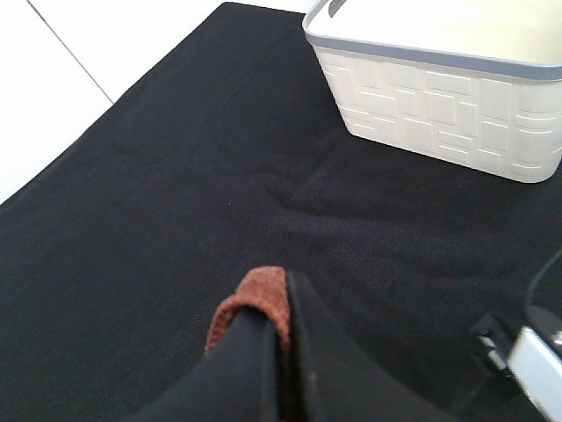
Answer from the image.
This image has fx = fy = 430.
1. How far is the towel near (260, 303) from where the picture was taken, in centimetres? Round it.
10 centimetres
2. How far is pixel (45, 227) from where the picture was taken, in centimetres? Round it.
87 centimetres
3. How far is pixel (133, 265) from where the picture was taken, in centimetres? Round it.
73 centimetres
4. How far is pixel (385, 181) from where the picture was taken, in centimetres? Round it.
65 centimetres
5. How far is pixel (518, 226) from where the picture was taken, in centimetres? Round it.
54 centimetres
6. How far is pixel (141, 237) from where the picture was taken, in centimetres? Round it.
76 centimetres
